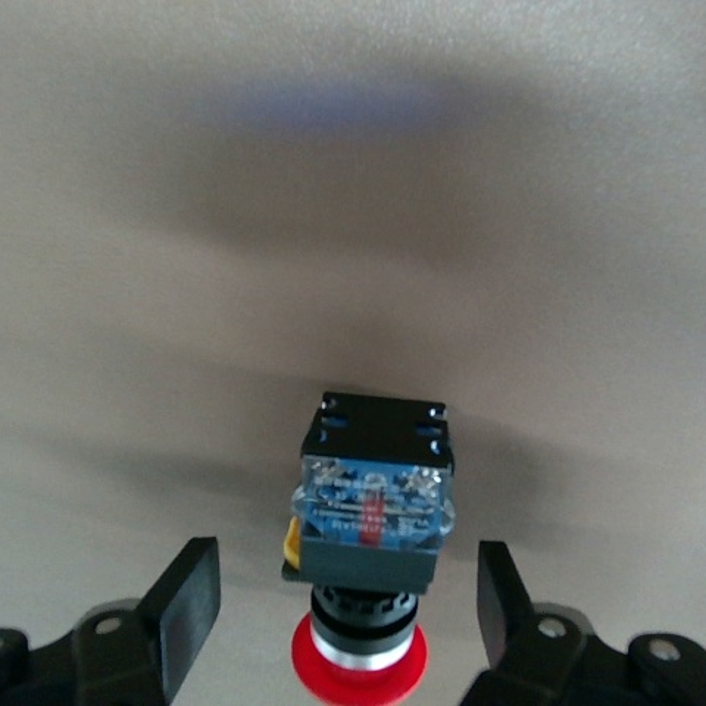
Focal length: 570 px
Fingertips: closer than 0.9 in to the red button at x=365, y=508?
no
